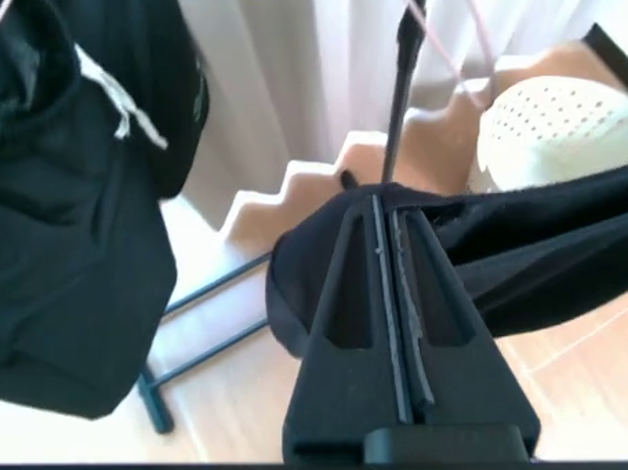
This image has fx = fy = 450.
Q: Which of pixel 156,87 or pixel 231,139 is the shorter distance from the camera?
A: Pixel 156,87 is closest.
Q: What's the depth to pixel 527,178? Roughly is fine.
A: The depth is 52 in.
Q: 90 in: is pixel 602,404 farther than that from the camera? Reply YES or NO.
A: NO
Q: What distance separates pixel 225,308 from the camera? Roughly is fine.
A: Roughly 51 in.
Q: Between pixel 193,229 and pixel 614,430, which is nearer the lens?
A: I'd say pixel 614,430.
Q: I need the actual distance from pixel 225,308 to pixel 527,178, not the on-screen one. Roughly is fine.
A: My estimate is 38 in.
